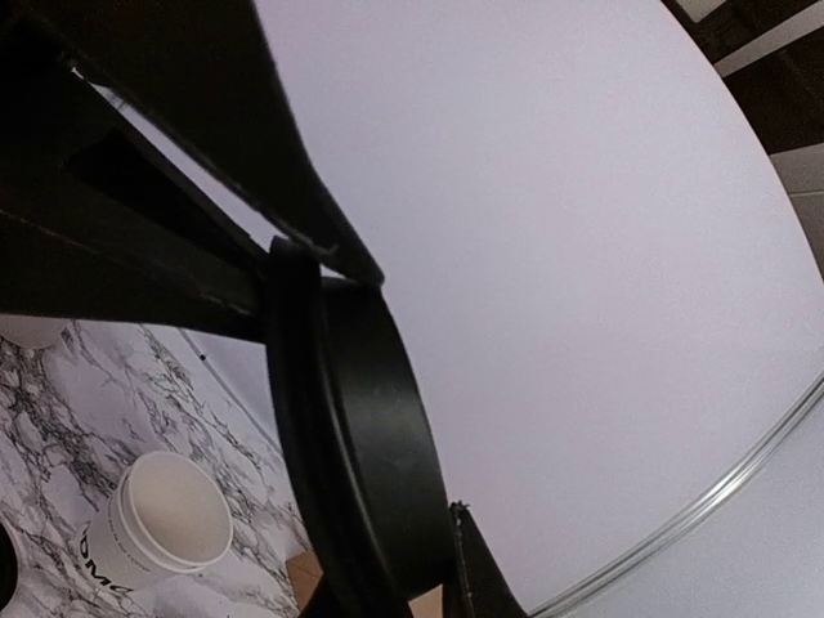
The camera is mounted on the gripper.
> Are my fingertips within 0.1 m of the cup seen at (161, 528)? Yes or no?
No.
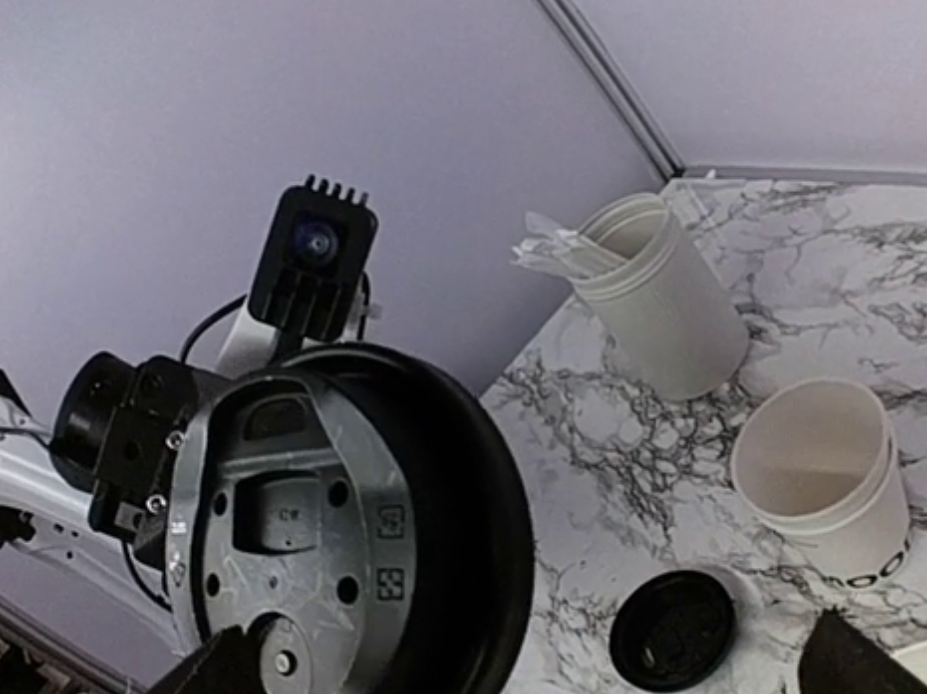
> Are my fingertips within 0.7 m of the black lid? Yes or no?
Yes.
